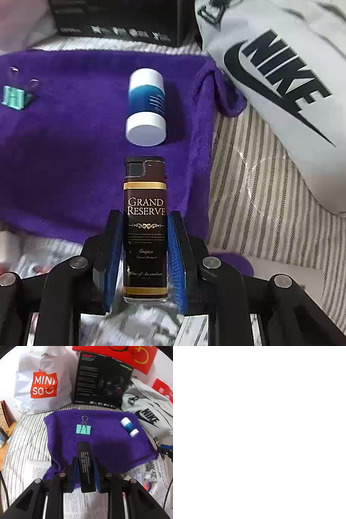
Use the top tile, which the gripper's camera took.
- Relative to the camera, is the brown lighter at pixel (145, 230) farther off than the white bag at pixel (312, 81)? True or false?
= false
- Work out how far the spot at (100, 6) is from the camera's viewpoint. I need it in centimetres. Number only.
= 26
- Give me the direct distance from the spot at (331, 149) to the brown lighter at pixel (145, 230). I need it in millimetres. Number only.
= 158
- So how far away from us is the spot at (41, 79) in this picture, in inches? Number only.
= 10
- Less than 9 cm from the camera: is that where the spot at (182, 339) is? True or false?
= false
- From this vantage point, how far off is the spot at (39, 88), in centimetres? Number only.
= 26
